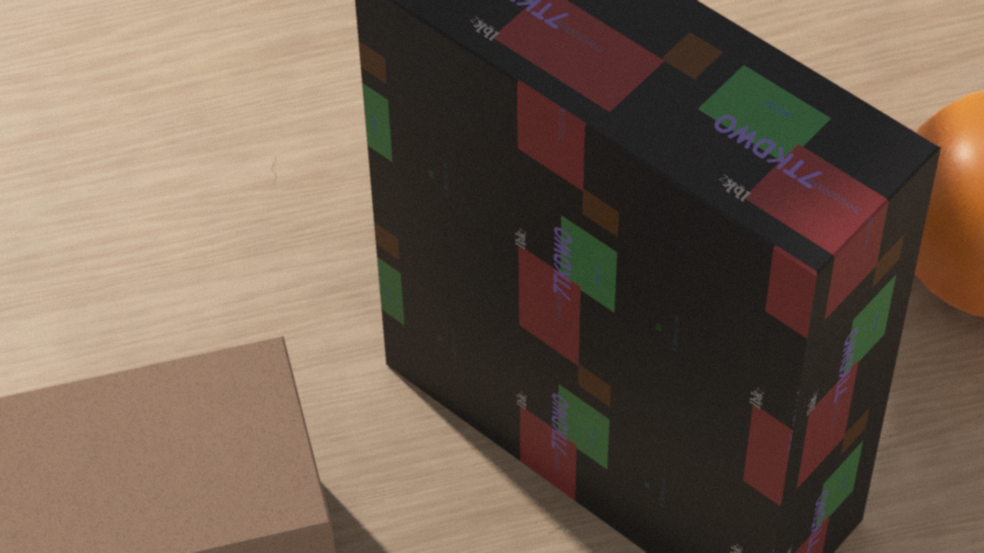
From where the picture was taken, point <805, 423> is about 29 inches away.
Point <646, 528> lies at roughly 33 inches from the camera.
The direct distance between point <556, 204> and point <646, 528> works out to 6 inches.
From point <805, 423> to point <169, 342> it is 11 inches.
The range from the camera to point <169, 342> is 36 inches.
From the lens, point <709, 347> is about 29 inches away.
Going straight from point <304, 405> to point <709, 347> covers 8 inches.
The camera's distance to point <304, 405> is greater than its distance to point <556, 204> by 6 inches.
